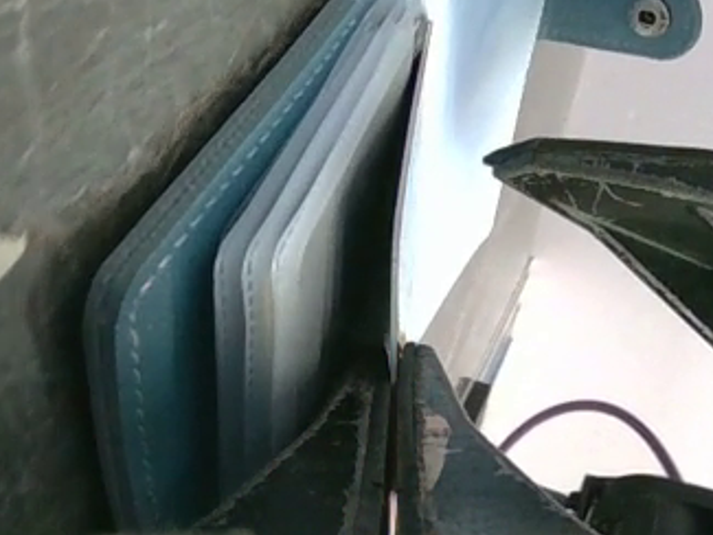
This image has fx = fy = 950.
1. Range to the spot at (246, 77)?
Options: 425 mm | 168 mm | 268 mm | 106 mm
106 mm
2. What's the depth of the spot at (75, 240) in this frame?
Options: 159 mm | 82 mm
82 mm
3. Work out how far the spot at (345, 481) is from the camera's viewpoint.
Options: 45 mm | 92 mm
92 mm
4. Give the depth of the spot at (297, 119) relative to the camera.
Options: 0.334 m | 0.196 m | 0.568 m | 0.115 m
0.115 m
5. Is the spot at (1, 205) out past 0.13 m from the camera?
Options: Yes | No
No
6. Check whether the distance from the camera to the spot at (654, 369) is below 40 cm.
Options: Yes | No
No
